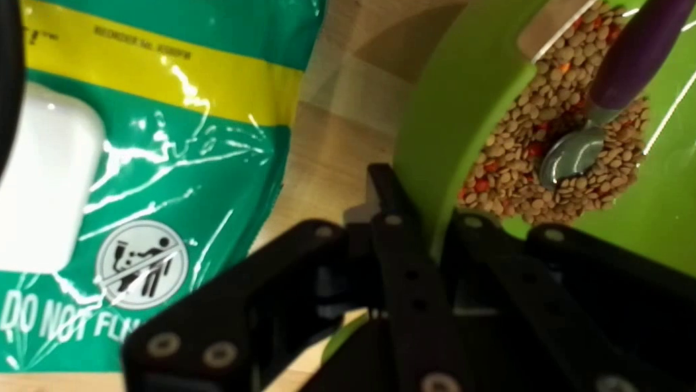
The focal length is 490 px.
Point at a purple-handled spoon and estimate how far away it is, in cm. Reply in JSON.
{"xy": [641, 48], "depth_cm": 15.0}
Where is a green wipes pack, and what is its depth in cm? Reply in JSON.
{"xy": [140, 185], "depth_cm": 16.2}
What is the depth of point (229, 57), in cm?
15.6
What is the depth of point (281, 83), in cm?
17.1
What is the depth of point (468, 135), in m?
0.12
